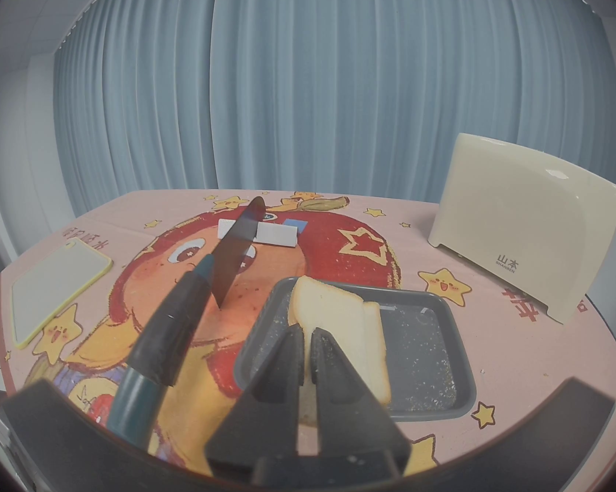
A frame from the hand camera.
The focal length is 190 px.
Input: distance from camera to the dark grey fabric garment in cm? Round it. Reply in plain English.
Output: I can't spot any dark grey fabric garment.
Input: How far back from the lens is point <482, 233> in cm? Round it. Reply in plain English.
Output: The picture puts point <482, 233> at a depth of 18 centimeters.
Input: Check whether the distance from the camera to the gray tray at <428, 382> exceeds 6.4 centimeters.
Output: yes
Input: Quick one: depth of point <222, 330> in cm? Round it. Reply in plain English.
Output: From the viewpoint of this photo, point <222, 330> is 14 centimeters away.
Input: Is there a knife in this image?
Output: yes
